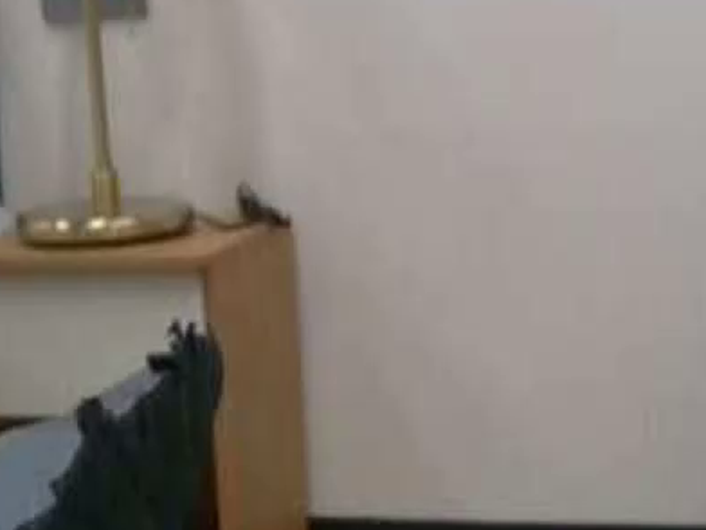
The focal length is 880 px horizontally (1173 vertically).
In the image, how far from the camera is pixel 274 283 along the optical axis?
4.522 feet

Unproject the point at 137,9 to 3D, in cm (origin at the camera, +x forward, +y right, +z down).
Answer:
(152.0, -33.2, -30.2)

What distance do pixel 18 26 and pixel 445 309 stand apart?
0.774m

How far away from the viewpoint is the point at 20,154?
1587 mm

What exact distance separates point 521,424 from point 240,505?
463 millimetres

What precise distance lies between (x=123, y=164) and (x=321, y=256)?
0.351 meters

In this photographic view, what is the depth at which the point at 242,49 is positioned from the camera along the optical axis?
1.479 meters

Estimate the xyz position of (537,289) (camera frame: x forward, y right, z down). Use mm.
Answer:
(1380, 298, 29)

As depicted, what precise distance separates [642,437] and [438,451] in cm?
33.8

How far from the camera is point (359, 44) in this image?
1425mm

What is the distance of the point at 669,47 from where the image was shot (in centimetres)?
128.9

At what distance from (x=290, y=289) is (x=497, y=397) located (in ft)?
1.173

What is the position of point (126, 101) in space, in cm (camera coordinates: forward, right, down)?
(154.0, -35.6, -19.5)

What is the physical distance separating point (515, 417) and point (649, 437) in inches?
8.62

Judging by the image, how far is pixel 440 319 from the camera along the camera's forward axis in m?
1.429

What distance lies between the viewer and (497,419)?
1418 millimetres

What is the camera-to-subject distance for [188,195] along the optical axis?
5.009 ft

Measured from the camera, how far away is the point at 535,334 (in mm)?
1388
